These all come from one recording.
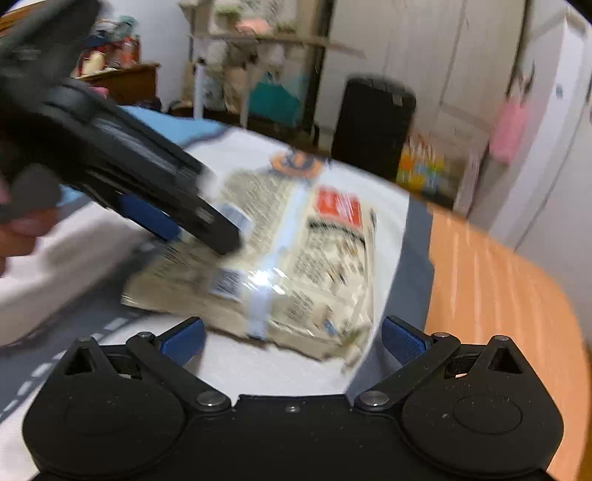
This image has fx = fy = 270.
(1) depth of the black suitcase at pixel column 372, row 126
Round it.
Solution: About 4 feet from the camera.
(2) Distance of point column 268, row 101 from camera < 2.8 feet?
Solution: no
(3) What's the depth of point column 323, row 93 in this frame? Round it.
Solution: Close to 5 feet.
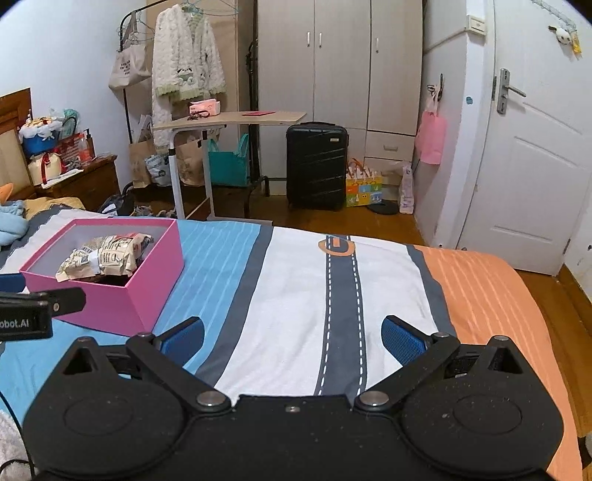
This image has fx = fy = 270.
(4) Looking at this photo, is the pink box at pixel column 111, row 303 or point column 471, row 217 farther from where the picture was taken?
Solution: Looks like point column 471, row 217.
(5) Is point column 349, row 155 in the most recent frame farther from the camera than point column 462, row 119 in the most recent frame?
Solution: yes
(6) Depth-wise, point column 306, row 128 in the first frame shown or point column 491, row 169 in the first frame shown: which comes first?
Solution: Point column 491, row 169 in the first frame shown is nearer the lens.
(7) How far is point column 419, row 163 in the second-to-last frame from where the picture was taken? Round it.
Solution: 4 feet.
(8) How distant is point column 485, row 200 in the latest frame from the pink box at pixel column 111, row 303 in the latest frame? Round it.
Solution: ~5 feet
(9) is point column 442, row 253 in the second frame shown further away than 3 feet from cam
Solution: no
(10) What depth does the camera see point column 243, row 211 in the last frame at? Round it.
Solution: I'd say 5 feet.
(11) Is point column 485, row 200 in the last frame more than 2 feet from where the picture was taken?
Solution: yes
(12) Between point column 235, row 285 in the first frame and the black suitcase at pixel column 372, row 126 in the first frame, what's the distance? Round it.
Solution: About 4 feet, straight-line.
